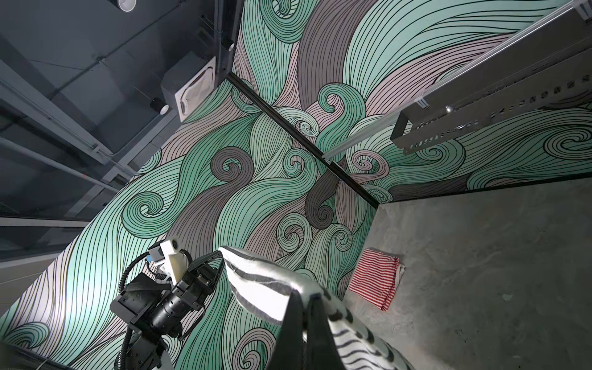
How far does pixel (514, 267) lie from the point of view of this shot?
511 millimetres.
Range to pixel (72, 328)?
602 millimetres.
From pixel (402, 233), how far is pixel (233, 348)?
769 millimetres.
